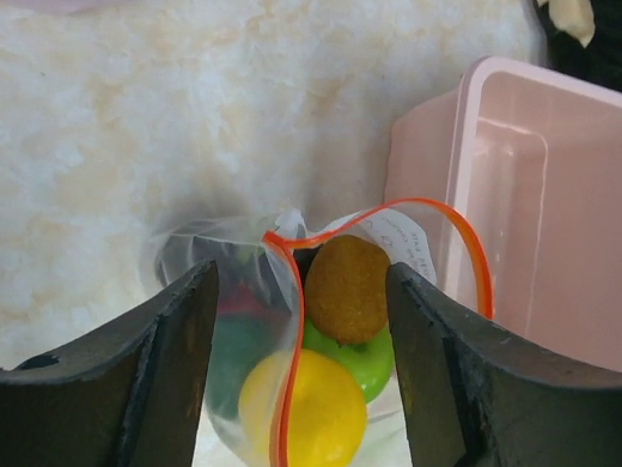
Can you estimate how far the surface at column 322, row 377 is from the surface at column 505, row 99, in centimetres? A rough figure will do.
roughly 29 centimetres
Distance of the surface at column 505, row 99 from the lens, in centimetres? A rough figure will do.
The camera is 41 centimetres from the surface at column 505, row 99.
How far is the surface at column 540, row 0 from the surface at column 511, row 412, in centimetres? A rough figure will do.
Around 58 centimetres, point to point.
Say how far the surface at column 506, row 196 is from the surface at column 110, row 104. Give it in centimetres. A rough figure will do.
My estimate is 42 centimetres.
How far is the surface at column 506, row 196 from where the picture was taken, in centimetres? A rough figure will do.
About 53 centimetres.
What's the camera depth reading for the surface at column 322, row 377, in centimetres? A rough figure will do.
Depth: 27 centimetres.
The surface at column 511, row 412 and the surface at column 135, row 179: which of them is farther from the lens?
That's the surface at column 135, row 179.
